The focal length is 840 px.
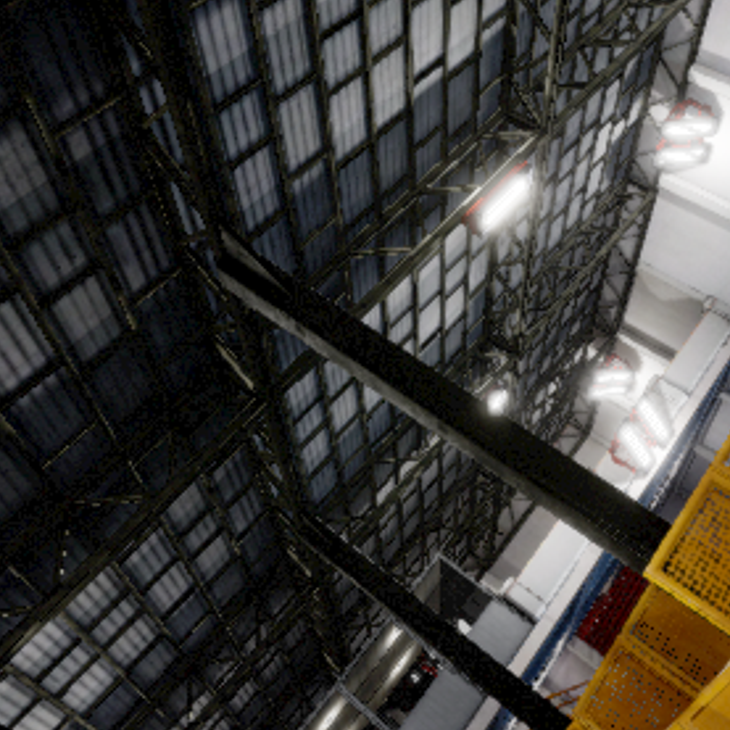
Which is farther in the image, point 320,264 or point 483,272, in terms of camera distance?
point 483,272

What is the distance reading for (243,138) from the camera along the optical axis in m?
10.9

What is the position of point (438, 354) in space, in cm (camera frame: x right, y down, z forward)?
(188, -37, 2073)

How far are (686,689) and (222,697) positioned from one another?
11.3m

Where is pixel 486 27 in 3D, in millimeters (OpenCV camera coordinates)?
(2118, -5885, 13886)

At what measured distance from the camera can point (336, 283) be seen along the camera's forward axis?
14.9 m

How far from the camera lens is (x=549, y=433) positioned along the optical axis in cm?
3647

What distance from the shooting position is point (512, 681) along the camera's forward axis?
1463cm

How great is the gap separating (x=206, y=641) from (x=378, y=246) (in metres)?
9.22

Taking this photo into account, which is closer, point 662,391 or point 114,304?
point 114,304

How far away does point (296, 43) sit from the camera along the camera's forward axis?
34.8 feet

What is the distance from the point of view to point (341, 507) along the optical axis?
68.9 ft

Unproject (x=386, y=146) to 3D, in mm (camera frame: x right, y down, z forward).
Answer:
(381, -3678, 13643)

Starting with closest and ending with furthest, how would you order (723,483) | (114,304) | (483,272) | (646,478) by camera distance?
1. (723,483)
2. (114,304)
3. (483,272)
4. (646,478)

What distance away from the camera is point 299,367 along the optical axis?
13104 mm

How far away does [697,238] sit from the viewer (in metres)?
25.1

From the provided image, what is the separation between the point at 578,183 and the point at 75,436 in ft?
50.8

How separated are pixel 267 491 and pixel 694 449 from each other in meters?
21.8

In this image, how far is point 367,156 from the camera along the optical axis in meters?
13.4

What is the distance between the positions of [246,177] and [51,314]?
307 centimetres

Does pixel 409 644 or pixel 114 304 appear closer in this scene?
pixel 114 304

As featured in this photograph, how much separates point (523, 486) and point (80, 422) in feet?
20.3

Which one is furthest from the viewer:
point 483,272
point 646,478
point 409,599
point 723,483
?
point 646,478
